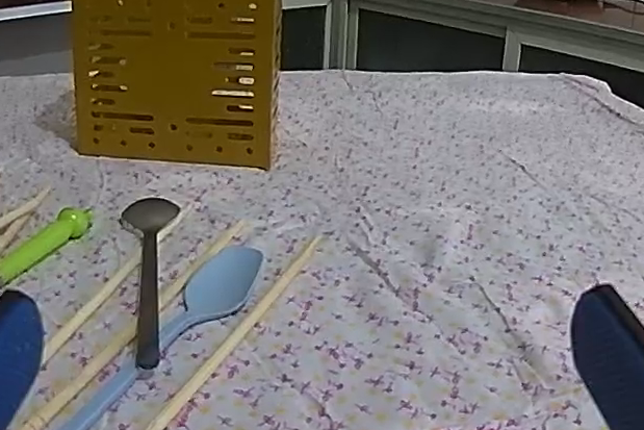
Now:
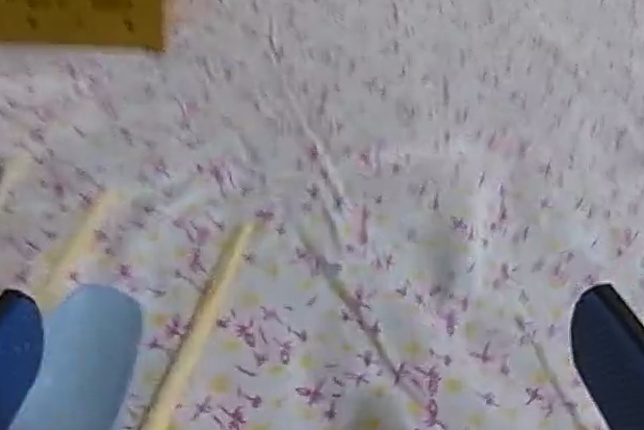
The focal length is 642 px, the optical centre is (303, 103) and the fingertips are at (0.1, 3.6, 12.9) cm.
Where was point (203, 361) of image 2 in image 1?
[291, 284]
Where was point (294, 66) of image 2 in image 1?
[349, 175]
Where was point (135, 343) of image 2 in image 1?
[255, 274]
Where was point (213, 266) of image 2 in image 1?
[299, 251]
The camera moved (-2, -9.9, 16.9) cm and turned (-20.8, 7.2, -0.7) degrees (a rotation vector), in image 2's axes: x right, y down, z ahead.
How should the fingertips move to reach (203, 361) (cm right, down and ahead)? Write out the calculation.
Match in image 1: (291, 284)
Lens distortion: large, but it has little effect on this depth
Corrected for the turn = (291, 284) rotated by (20.8, -7.2, 0.7) degrees = (210, 46)
Parallax in y = 46 − 361 = -315 px
Pixels from centre = 46 − 103 = -57 px
Depth = (focal length × move down − pixels from centre × move ahead) / parallax = (642 × (-9.9) − (-57) × 16.9) / (-315) = (-6355.8 − (-963.3)) / (-315) = -5392.5 / (-315) = 17.1 cm
Right of the camera ≈ -2.8 cm
Down from the camera ≈ 7.4 cm
Offset = (right, down, depth) − fingertips = (-2.8, 7.4, 17.1) − (0.1, 3.6, 12.9) = (-2.9, 3.8, 4.2) cm
Is that point where the fingertips would close? no
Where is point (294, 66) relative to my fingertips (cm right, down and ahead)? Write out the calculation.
Match in image 1: (349, 175)
Lens distortion: small
Corrected for the turn = (349, 175) rotated by (20.8, -7.2, 0.7) degrees = (268, -62)
Parallax in y = -62 − 66 = -128 px
Pixels from centre = -62 − 103 = -165 px
Depth = (focal length × move down − pixels from centre × move ahead) / parallax = (642 × (-9.9) − (-165) × 16.9) / (-128) = (-6355.8 − (-2788.5)) / (-128) = -3567.3 / (-128) = 27.9 cm
Right of the camera = (x − centre x) × depth / focal length = (294 − 303) × 27.9 / 642 = -0.4 cm
Down from the camera = (y − centre y) × depth / focal length = (66 − 103) × 27.9 / 642 = -1.6 cm
Offset = (right, down, depth) − fingertips = (-0.4, -1.6, 27.9) − (0.1, 3.6, 12.9) = (-0.5, -5.2, 15.0) cm
Is that point where the fingertips would close? no
